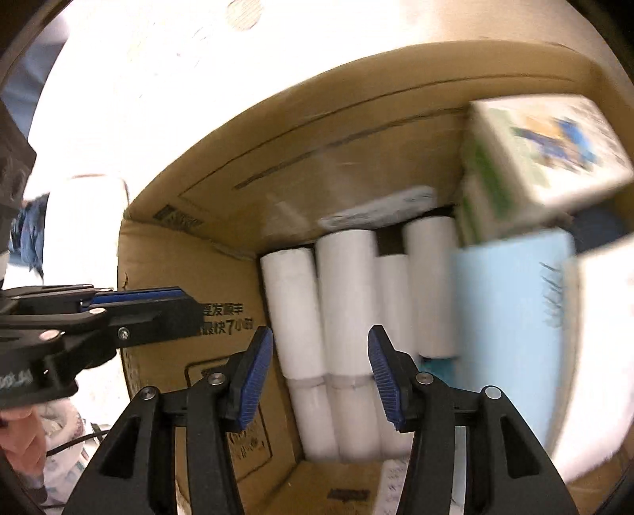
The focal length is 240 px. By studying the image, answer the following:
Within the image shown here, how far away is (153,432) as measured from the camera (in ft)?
0.158

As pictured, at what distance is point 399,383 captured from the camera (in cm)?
7.3

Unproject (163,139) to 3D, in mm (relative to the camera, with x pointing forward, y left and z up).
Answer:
(402, 332, 277)

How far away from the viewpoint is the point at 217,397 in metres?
0.069

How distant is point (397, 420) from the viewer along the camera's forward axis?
0.212 feet

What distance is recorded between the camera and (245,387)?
0.075 meters

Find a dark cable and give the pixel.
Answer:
(75, 440)

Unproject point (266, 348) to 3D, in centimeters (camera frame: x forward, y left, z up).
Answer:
(10.4, 2.2, -3.7)

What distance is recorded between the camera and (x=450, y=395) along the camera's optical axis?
6.4cm

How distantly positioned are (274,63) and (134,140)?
1.135ft

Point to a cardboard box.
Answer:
(167, 277)

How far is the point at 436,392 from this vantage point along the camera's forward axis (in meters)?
0.064

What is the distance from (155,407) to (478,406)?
108 millimetres

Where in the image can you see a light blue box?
(511, 325)

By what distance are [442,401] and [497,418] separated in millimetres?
20

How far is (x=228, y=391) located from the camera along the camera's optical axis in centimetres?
7.3

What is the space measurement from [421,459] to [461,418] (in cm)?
2.8
